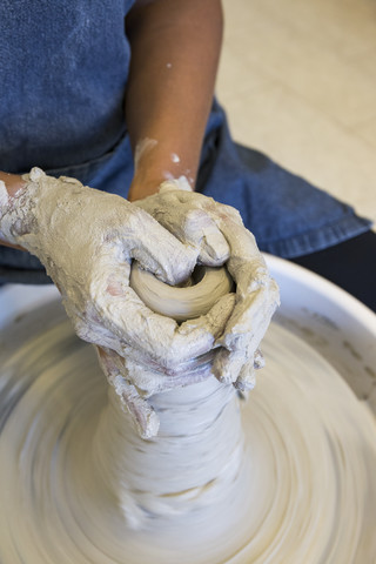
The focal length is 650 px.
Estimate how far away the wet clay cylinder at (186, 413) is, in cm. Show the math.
Endpoints: (135, 264), (134, 530)
True size ≈ 37.7 cm
Size in the image = √((135 - 134)² + (530 - 264)²) = 266 px
Distance = focal length × true size / size in the image = 650 × 37.7 / 266 = 92.1 cm
